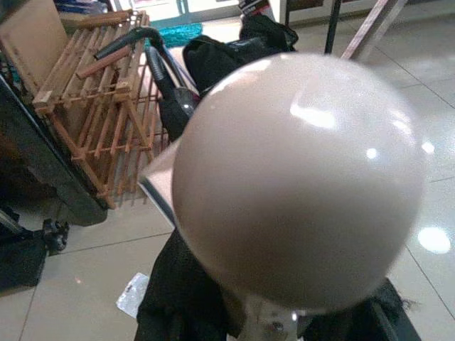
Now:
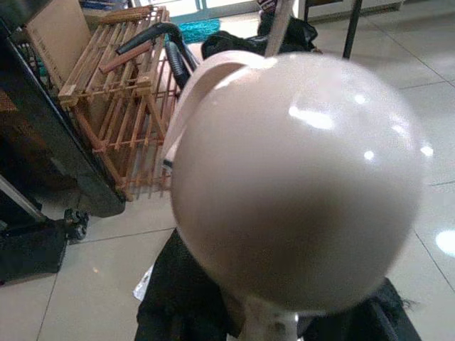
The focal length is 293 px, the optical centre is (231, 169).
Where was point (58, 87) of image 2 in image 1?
[33, 94]
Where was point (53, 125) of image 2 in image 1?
[28, 133]
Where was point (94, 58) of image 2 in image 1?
[71, 63]
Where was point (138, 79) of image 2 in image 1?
[117, 84]
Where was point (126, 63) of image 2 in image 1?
[105, 68]
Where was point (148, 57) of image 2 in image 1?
[127, 62]
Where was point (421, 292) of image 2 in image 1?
[404, 291]
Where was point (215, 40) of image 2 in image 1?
[197, 44]
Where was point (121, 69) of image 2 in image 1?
[99, 75]
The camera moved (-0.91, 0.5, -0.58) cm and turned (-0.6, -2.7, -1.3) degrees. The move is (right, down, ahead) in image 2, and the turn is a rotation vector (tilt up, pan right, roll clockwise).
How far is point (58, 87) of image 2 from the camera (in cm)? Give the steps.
Match in image 1: (33, 94)
Lens distortion: small
With the camera's turn undone = (33, 94) rotated by (0.6, 2.7, 1.3) degrees = (54, 89)
Parallax in x = 54 − 58 = -4 px, too small to triangulate
Estimated depth ≈ 76.7 cm
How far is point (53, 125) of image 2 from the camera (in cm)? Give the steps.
Match in image 1: (28, 133)
Lens distortion: small
With the camera's turn undone = (28, 133) rotated by (0.6, 2.7, 1.3) degrees = (48, 127)
Parallax in x = 48 − 53 = -5 px, too small to triangulate
Estimated depth ≈ 74.7 cm
